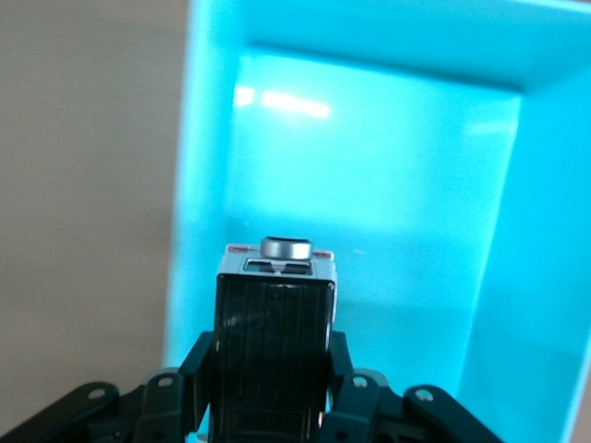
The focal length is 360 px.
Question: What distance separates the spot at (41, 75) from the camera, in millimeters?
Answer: about 258 mm

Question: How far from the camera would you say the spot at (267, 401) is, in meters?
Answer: about 0.132 m

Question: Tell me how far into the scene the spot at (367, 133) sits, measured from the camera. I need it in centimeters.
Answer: about 27.6 cm

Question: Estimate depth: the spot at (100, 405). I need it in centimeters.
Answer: about 10.3 cm

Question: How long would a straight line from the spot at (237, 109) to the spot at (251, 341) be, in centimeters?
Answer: about 18.7 cm

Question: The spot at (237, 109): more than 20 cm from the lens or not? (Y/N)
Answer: Y

